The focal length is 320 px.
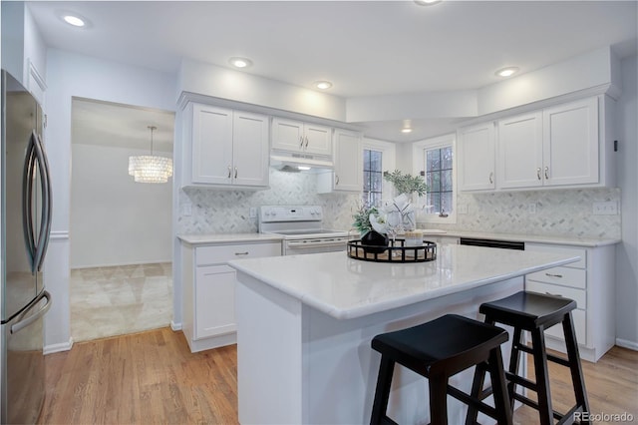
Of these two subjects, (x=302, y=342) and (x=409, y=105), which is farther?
(x=409, y=105)

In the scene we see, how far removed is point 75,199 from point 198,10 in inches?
215

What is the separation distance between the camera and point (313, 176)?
398 cm

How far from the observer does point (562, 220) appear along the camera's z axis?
3104 mm

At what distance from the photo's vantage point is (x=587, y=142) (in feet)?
8.89

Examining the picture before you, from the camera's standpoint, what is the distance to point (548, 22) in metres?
2.23

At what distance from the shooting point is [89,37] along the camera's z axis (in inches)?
97.3

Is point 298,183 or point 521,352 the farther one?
point 298,183

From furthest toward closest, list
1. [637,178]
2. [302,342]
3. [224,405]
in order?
1. [637,178]
2. [224,405]
3. [302,342]

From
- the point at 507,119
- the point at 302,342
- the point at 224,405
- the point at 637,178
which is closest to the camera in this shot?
the point at 302,342

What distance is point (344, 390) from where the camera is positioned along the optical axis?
3.99 feet

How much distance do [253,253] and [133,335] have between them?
4.47 feet

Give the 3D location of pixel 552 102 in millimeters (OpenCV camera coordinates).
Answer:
(2099, -989, 2900)

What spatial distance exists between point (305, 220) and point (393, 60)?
1.91 metres

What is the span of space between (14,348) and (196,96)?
2.18 meters

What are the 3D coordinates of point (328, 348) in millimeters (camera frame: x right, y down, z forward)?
(34, 493, 1170)

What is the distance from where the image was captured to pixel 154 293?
4320 mm

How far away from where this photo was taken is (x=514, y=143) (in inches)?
126

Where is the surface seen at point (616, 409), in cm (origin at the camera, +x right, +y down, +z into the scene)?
(174, 115, 188)

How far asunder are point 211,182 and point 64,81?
1.43m

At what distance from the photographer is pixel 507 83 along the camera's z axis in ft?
10.4

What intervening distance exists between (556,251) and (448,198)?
1.77 m

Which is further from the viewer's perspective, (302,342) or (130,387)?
(130,387)
